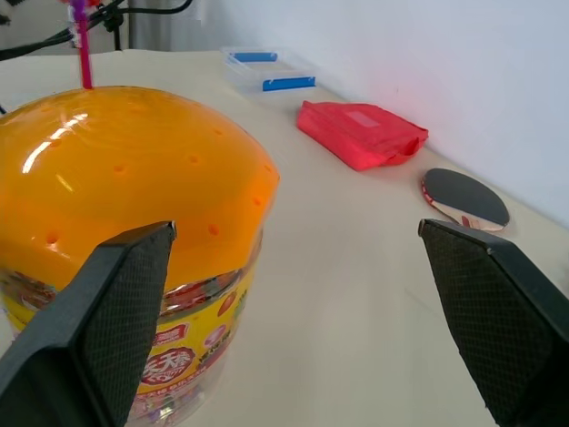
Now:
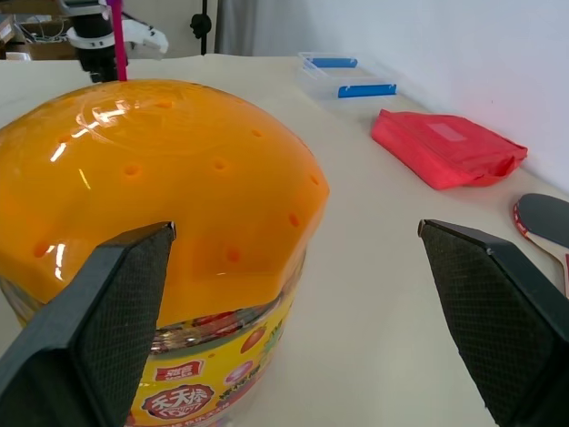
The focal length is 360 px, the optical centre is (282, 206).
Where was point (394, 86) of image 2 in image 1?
[313, 78]
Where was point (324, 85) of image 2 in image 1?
[249, 79]
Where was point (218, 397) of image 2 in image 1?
[198, 360]
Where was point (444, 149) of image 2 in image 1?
[361, 135]
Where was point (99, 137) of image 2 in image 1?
[86, 141]
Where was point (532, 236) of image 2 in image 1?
[436, 204]
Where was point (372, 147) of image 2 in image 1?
[298, 136]
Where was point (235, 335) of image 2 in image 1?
[213, 299]
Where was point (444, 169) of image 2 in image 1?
[362, 153]
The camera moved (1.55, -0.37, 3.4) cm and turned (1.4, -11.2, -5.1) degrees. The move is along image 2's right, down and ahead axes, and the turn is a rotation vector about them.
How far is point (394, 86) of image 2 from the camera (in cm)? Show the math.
Same point in image 1: (313, 78)
Lens distortion: small
Without the rotation = (313, 78) rotated by (-1.4, 11.2, 5.1) degrees = (397, 89)
Disparity in x = 397 - 394 = 3 px, too small to triangulate
Depth by eye ≈ 70.2 cm
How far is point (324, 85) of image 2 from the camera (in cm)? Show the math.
Same point in image 1: (249, 79)
Lens distortion: small
Without the rotation = (249, 79) rotated by (-1.4, 11.2, 5.1) degrees = (331, 89)
Disparity in x = 331 - 324 = 7 px, too small to triangulate
Depth by eye ≈ 65.4 cm
